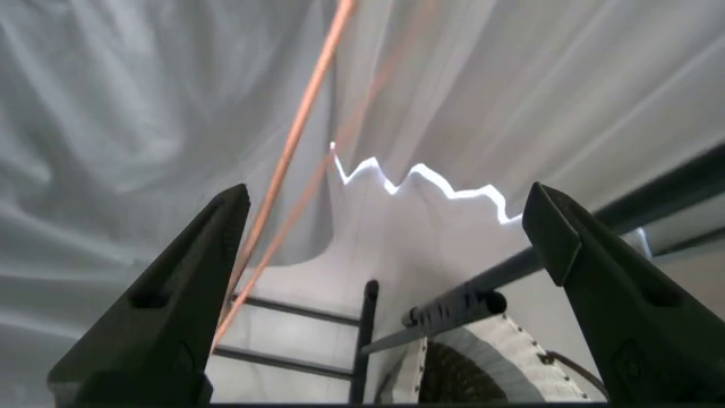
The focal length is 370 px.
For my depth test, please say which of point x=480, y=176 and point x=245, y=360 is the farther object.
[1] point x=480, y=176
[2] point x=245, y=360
1
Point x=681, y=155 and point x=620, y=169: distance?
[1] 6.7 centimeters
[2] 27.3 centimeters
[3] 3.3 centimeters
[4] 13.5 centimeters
4
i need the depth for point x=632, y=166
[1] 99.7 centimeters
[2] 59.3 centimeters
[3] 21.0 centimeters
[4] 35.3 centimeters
1
